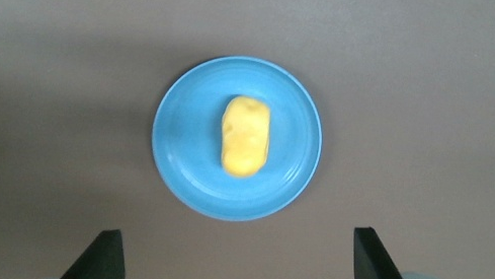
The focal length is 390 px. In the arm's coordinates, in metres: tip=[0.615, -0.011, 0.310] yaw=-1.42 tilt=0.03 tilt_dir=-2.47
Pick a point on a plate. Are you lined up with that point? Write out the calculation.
Plate: at (186, 132)
Spot straight below the gripper: (248, 110)
Error right in the image ~ -0.074 m
Error up in the image ~ -0.029 m
Image right, in the arm's axes = (cos(yaw), sin(yaw)) = (cos(-1.42), sin(-1.42)) = (0.150, -0.989)
Image up, in the arm's axes = (-sin(yaw), cos(yaw)) = (0.989, 0.150)
Move = error right * image right + error up * image up = -0.074 * (0.150, -0.989) + (-0.029) * (0.989, 0.150) = (-0.040, 0.069) m
New position = tip + move = (0.615, -0.011) + (-0.040, 0.069) = (0.575, 0.058) m
Distance to move = sqrt((-0.040)**2 + 0.069**2) = 0.080 m
Lined up (within 0.02 m)? 0.080 >= 0.02, so no
